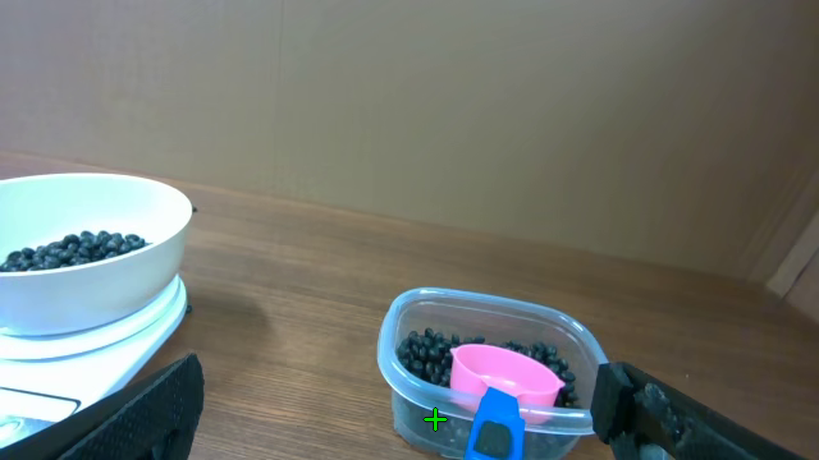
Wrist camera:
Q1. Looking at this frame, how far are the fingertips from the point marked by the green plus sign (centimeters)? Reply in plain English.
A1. About 18.2 cm from the point marked by the green plus sign.

